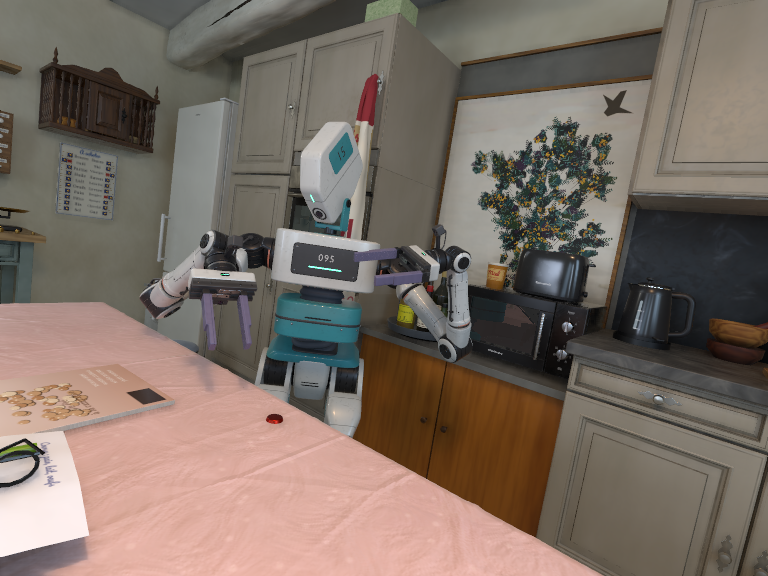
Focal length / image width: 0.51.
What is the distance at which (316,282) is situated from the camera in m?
1.24

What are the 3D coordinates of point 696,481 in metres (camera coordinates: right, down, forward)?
(0.864, 0.535, 1.116)

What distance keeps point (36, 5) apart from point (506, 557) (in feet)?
12.65

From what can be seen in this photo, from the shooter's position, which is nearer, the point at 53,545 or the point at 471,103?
the point at 53,545

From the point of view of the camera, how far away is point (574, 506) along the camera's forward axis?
51.65 inches

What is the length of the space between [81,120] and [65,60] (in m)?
0.48

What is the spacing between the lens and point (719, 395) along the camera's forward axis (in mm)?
1089

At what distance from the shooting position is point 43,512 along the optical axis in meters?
0.40

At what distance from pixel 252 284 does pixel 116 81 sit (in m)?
2.84

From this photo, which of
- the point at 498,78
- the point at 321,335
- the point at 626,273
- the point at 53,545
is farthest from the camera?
the point at 498,78

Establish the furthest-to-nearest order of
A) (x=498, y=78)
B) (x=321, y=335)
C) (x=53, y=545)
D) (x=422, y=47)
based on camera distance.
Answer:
(x=498, y=78) > (x=422, y=47) > (x=321, y=335) > (x=53, y=545)

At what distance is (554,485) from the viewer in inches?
52.92

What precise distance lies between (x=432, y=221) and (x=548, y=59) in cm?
95.4

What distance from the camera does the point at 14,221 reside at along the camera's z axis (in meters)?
2.72

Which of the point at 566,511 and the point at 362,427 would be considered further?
the point at 362,427

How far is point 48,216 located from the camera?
285.1 centimetres

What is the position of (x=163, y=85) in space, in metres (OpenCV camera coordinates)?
(-1.782, -1.636, 3.261)

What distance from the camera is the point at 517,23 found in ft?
6.73

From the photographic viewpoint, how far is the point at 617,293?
1750mm

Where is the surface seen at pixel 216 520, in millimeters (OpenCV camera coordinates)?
(-199, 276, 479)

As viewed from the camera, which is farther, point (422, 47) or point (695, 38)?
point (422, 47)

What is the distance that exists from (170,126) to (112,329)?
9.302 feet

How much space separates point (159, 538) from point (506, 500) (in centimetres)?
140.2
